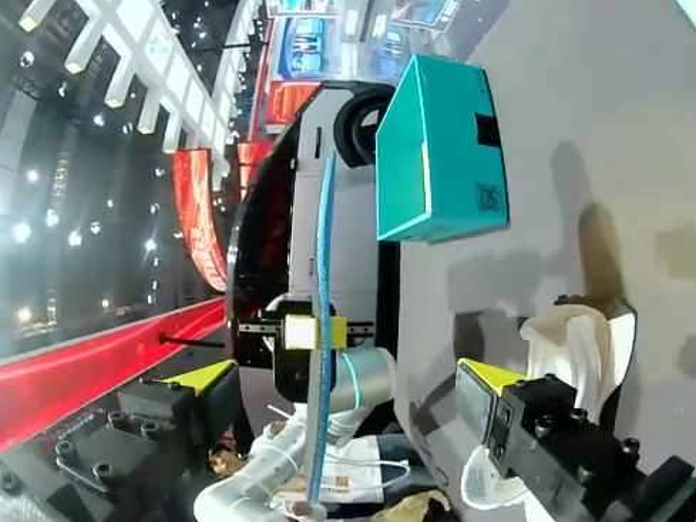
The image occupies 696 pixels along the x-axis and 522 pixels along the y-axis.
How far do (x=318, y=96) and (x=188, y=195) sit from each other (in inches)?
177.87

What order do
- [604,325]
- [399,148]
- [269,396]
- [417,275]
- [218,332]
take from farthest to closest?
[218,332], [269,396], [417,275], [399,148], [604,325]

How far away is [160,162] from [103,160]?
1.523 metres

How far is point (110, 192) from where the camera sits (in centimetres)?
432.4

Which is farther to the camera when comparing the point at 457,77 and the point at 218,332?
the point at 218,332

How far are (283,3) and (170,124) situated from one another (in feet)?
12.487

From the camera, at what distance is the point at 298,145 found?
268.6cm

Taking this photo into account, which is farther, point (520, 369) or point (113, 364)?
point (113, 364)

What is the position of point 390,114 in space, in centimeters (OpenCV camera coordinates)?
(10.1, -34.6, 65.1)

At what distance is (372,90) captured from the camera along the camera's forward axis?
282.7 centimetres

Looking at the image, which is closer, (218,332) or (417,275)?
(417,275)

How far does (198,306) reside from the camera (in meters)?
6.361

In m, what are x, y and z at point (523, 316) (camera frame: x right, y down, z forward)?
(0.257, 0.082, 0.386)

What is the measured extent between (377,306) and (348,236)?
0.690 m

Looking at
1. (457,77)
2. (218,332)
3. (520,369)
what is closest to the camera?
(520,369)

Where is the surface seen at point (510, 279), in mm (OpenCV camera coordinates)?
(254, 29, 424)

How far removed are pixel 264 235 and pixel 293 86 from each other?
5.156m

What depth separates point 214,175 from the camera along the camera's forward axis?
6.137 m

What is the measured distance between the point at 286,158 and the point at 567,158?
8.827 ft

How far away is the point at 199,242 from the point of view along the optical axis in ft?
19.636

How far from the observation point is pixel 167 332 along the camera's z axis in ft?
19.263

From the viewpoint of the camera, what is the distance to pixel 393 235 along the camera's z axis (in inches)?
25.06

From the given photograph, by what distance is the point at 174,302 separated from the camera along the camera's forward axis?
6.112 m
